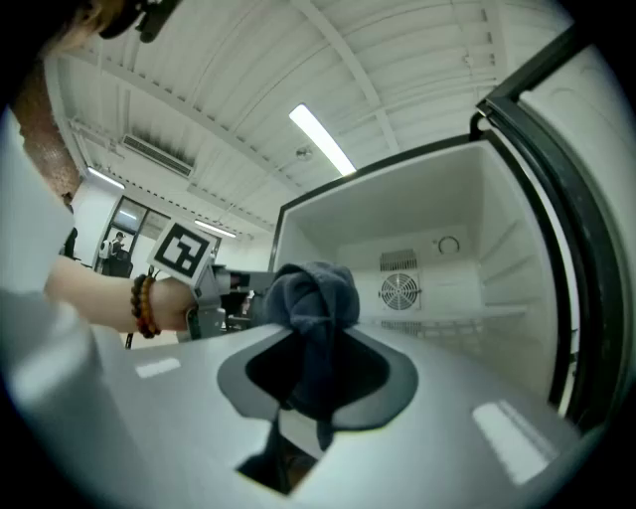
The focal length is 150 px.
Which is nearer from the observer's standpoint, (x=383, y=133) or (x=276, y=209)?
(x=383, y=133)

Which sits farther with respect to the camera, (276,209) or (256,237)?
(256,237)

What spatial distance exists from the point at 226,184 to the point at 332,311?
3413 millimetres

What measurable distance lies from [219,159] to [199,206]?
6.301 feet

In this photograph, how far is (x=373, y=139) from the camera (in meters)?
1.583

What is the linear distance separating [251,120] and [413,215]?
220.1 cm

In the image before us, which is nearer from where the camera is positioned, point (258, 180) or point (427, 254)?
point (427, 254)

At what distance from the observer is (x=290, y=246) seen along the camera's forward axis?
31.4 centimetres

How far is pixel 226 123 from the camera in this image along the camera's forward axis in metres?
1.445

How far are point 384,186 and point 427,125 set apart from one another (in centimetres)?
206.0

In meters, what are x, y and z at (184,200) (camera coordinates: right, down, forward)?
(-3.431, -1.231, 2.953)

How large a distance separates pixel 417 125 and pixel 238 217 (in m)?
4.068

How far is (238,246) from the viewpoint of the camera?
4638 millimetres

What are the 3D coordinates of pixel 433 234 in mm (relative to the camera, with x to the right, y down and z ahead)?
(265, -34, 297)

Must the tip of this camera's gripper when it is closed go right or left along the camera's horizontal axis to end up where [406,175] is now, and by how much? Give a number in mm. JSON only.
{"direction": "right", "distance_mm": 135}

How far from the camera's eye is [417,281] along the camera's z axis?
0.289 metres

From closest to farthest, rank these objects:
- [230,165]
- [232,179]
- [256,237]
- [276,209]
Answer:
[230,165]
[232,179]
[276,209]
[256,237]

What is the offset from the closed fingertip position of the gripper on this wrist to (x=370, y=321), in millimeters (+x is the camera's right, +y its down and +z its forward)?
(130, 123, 224)

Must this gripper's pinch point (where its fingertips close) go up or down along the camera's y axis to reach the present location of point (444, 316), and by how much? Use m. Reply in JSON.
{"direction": "down", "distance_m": 0.084}

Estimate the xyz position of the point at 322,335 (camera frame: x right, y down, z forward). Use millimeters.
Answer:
(2, 56, 89)

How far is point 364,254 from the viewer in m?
0.396

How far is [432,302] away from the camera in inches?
10.18

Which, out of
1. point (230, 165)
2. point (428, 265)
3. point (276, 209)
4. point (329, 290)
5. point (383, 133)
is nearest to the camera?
point (329, 290)

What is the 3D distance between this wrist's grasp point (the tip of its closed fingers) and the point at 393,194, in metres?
0.229

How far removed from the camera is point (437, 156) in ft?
0.486

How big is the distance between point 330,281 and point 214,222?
5049 millimetres

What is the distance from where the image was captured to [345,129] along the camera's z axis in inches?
59.75
